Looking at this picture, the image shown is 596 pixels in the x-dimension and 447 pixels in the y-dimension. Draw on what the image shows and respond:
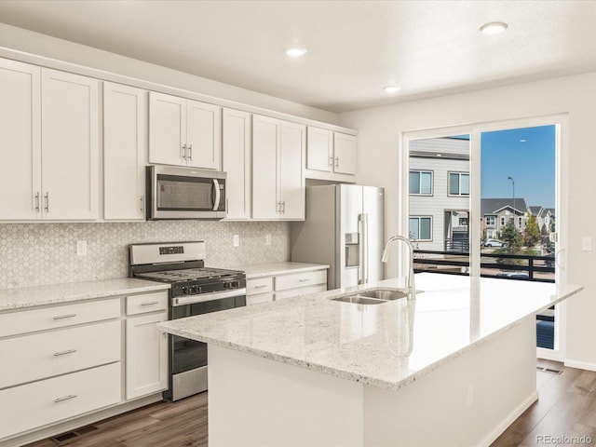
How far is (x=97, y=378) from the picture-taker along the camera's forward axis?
319 centimetres

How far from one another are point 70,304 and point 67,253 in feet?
2.11

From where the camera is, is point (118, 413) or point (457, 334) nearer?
point (457, 334)

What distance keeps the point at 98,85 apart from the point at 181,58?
0.80 meters

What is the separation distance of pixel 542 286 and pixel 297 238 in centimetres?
253

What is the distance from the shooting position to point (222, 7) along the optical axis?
9.85ft

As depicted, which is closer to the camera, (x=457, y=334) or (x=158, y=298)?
(x=457, y=334)

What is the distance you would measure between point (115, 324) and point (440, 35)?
2.90 meters

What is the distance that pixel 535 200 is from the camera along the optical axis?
4.75 metres

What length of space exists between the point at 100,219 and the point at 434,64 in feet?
9.31

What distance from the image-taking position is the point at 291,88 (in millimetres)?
4844

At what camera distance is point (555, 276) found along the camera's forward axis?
4.67m

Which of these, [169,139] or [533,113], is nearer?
[169,139]

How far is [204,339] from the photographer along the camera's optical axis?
2039 millimetres

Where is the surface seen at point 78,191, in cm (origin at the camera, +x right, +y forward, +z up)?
(-144, 331, 21)

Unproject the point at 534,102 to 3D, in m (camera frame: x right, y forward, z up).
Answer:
(2.17, 4.63, 1.11)

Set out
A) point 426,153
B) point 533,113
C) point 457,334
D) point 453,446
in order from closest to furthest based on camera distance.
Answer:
point 457,334, point 453,446, point 533,113, point 426,153

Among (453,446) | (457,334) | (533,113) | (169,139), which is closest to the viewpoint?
(457,334)

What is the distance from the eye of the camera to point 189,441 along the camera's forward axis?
2.97m

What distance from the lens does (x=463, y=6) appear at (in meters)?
2.95

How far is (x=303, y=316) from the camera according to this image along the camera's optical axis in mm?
2441

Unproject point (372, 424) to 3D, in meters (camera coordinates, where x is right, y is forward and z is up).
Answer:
(0.27, 1.82, -0.73)

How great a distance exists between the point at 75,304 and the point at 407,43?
2817 mm
